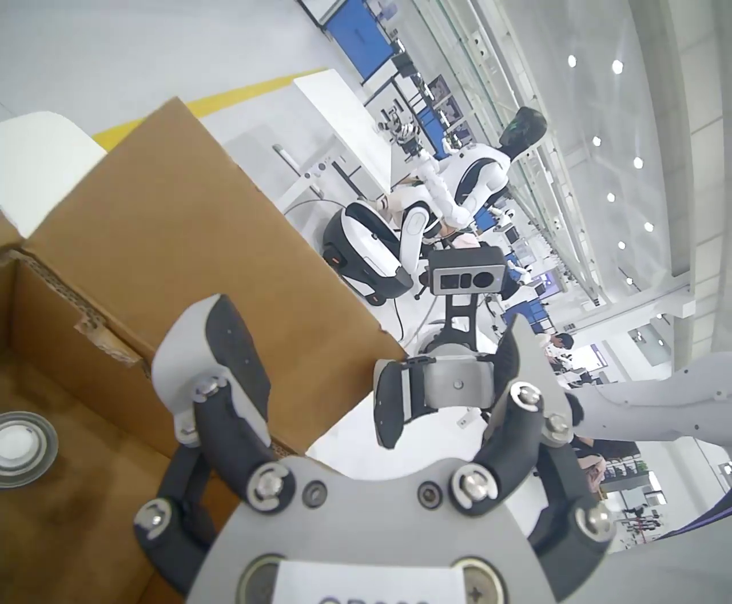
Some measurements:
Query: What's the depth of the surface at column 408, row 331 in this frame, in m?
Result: Roughly 2.363 m.
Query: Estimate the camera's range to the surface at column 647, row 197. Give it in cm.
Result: It's roughly 522.2 cm from the lens.
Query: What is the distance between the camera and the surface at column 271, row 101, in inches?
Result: 90.0 in or so.
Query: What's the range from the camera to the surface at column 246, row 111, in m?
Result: Depth: 1.906 m.
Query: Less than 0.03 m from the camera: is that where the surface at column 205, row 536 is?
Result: No
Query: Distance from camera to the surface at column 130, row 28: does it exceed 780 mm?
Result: Yes
